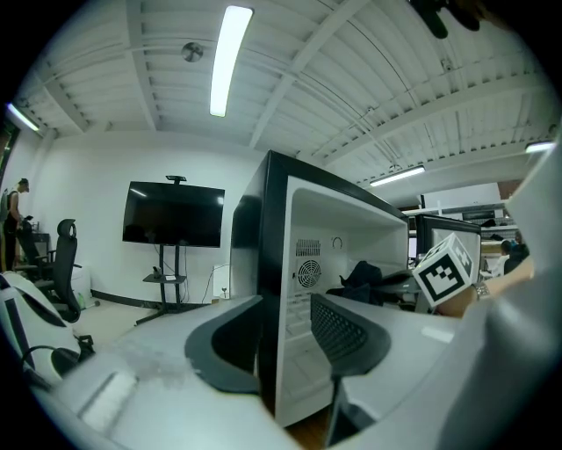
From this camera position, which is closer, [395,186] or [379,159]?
[379,159]

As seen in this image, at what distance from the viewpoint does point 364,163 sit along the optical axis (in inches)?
97.98

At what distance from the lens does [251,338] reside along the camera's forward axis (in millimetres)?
74

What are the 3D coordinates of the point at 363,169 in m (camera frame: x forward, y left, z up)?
(2.731, -1.840, 1.427)

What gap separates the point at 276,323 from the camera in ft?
0.35

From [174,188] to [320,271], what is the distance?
1.78m

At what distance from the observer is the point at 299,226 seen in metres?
0.36

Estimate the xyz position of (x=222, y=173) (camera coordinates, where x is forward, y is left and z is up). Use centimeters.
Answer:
(190.9, 102.1, 89.0)

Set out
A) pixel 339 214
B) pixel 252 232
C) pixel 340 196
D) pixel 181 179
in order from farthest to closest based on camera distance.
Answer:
pixel 181 179 > pixel 339 214 > pixel 340 196 > pixel 252 232

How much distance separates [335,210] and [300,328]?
19.8 cm

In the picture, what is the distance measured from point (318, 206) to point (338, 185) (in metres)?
0.05

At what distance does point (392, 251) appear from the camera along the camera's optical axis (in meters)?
0.32

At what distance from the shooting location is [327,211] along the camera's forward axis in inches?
8.35

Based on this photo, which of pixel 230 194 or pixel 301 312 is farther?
pixel 230 194

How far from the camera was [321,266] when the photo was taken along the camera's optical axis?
0.40m

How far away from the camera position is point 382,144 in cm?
180.5

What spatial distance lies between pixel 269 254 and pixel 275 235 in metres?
0.02

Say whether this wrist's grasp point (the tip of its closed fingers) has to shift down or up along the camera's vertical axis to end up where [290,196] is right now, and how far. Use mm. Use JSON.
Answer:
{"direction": "up", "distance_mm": 84}

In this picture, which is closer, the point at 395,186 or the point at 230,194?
the point at 230,194

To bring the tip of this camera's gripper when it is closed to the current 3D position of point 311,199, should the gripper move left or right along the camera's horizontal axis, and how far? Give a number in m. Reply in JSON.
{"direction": "right", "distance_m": 0.023}

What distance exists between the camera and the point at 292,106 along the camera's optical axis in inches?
56.65

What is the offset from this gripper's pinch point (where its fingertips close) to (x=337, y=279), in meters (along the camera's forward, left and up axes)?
(0.320, -0.170, -0.121)

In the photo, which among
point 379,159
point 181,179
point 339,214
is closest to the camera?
point 339,214

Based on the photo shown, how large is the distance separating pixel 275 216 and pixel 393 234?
376 mm

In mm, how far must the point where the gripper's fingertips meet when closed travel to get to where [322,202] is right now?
114

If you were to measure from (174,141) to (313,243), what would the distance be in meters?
2.69

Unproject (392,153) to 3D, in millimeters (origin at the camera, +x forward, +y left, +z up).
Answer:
(1949, -2064, 1472)
